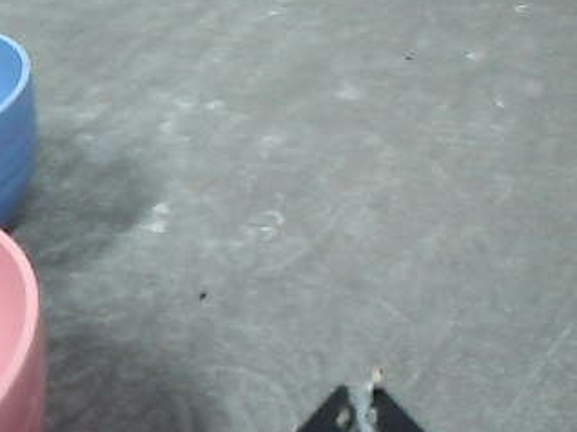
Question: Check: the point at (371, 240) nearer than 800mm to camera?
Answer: yes

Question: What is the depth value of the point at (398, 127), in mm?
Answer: around 434mm

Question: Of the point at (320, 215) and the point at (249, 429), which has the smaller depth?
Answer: the point at (249, 429)

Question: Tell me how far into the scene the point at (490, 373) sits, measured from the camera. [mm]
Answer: around 281mm

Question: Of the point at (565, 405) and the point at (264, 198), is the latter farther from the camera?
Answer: yes

